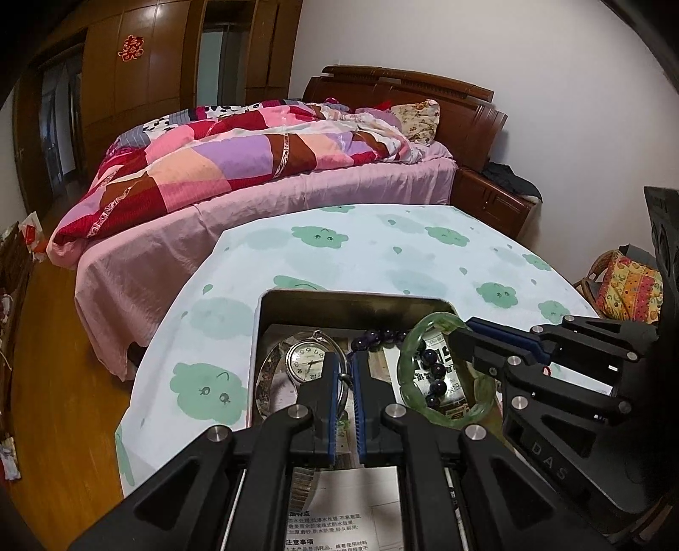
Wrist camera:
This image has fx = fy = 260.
(1) Depth to the spot at (193, 182), please.
a) 178.3 cm
b) 103.7 cm
c) 35.1 cm
d) 60.3 cm
Solution: d
(2) Compare the depth of the printed leaflet located at (340, 509) and the cloud-print tablecloth located at (382, 250). Which is farther?
a) the cloud-print tablecloth
b) the printed leaflet
Solution: a
(3) Measure how far the open metal tin located at (340, 299) and the spot at (307, 459) are from each other.
a) 24.3 cm
b) 13.2 cm
Solution: b
(4) closer to camera: the wristwatch located at (307, 360) or the spot at (215, 144)?
a) the wristwatch located at (307, 360)
b) the spot at (215, 144)
Solution: a
(5) Taking the open metal tin located at (340, 299) as the reference, how far behind it is the spot at (284, 79) in depth?
a) 229.8 cm
b) 1078.4 cm
c) 497.9 cm
Solution: a
